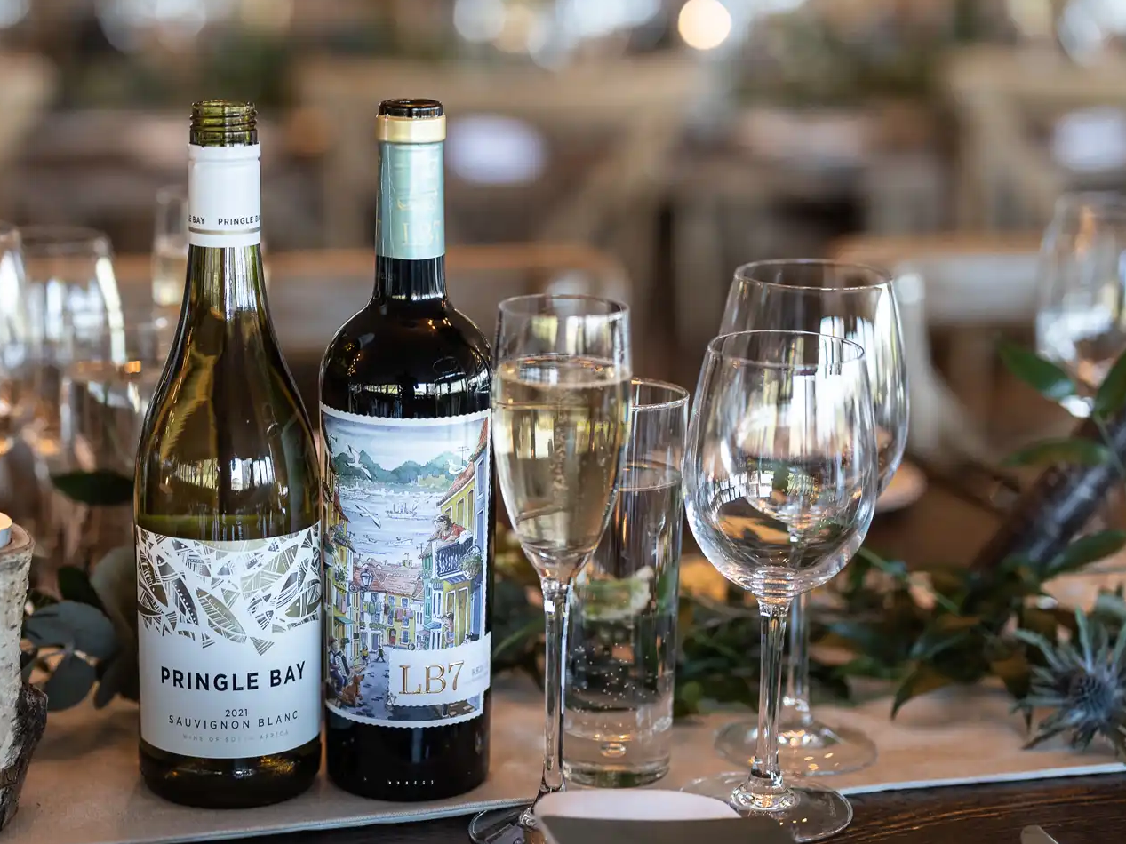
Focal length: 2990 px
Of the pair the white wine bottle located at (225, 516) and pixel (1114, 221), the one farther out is pixel (1114, 221).
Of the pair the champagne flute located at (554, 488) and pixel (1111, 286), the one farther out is pixel (1111, 286).
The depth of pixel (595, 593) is 1.33 m.
